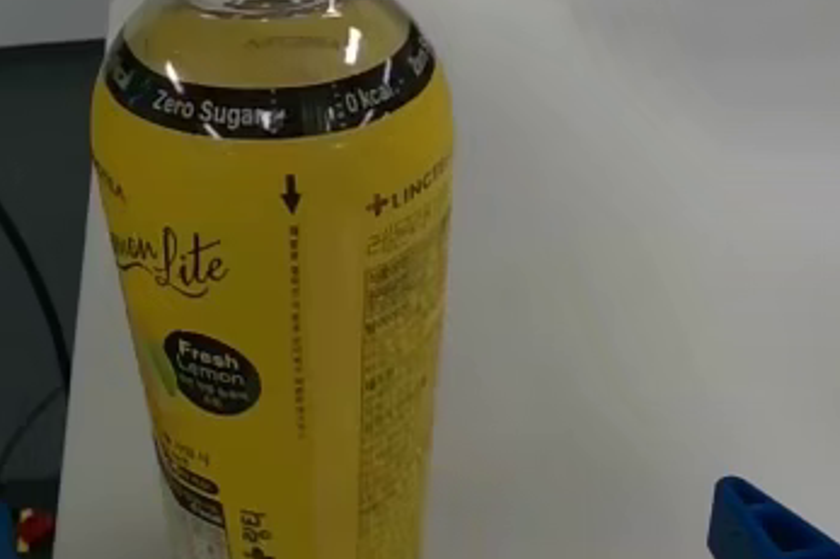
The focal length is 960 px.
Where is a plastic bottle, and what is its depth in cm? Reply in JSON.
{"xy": [277, 170], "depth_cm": 14.0}
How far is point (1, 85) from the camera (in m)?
1.85
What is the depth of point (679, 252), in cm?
37.8
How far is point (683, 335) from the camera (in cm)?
34.2
